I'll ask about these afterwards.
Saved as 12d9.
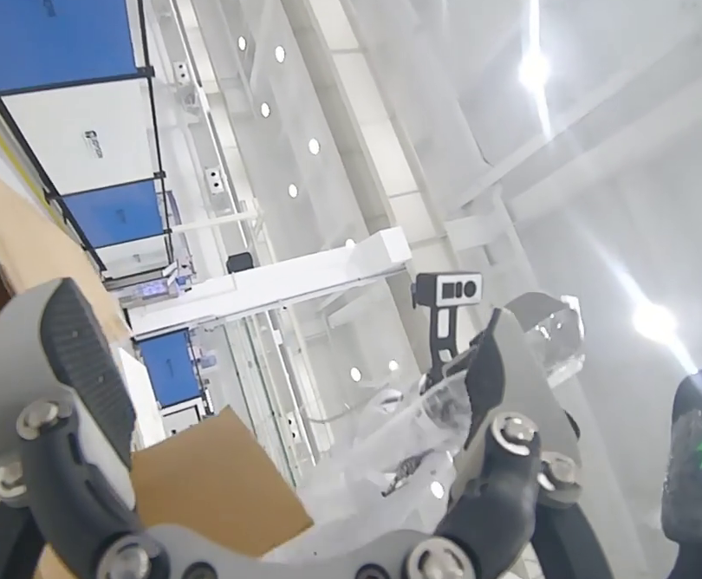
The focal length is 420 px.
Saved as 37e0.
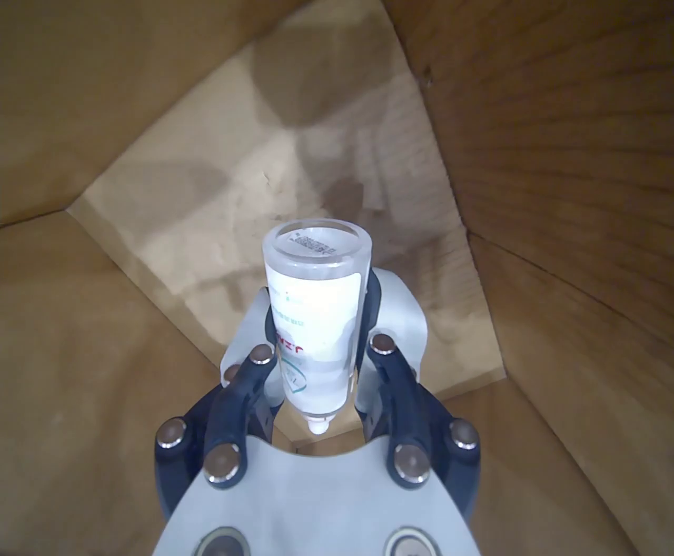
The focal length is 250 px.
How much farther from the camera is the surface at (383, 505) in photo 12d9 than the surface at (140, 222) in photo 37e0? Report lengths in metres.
0.31 m.
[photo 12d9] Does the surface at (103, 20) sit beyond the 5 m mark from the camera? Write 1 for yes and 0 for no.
0
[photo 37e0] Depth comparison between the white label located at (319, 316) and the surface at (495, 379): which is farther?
The surface at (495, 379).
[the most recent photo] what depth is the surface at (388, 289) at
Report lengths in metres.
0.11 m.
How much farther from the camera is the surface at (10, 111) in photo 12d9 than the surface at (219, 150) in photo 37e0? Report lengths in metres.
2.33 m.
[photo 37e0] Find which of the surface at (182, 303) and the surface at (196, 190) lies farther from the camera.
The surface at (182, 303).
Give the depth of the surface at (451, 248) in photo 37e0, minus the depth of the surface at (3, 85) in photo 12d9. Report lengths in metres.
-2.11 m.
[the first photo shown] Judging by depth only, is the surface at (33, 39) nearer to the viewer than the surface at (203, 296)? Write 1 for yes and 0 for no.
1
